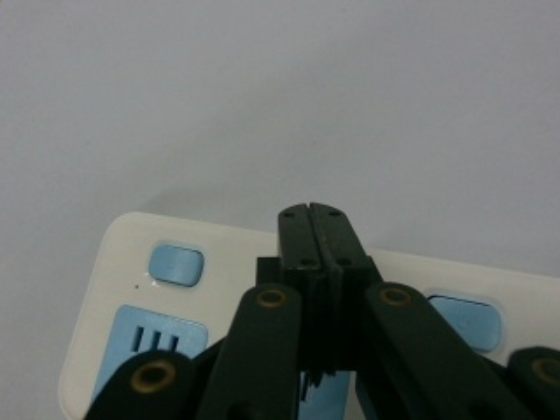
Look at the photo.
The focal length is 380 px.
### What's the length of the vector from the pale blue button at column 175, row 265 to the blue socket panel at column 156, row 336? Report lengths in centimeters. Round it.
2

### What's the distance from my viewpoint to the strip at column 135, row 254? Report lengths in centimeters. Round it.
13

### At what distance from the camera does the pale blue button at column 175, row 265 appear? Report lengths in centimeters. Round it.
12

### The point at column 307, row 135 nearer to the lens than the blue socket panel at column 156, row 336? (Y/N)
N

